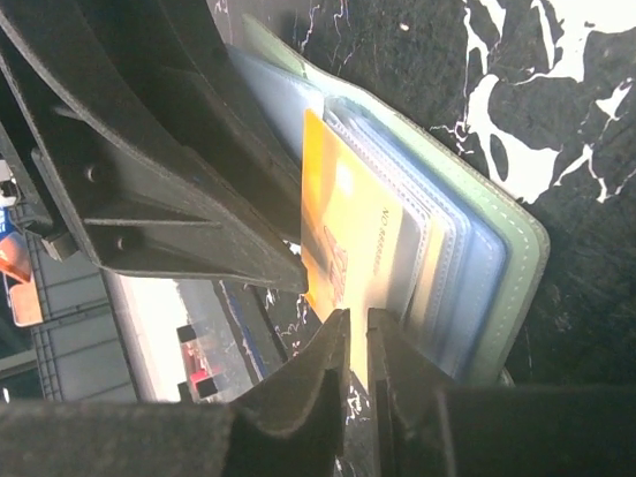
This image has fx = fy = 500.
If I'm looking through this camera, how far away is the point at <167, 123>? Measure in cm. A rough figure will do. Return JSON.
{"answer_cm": 18}
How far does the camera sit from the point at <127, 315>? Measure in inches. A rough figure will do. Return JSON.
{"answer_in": 99}
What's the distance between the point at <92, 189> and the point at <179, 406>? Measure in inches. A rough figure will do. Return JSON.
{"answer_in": 6}
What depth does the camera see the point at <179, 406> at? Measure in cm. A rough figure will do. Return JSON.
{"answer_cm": 3}
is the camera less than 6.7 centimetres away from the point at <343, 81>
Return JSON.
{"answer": false}
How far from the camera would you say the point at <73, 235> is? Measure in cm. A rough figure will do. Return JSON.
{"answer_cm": 19}
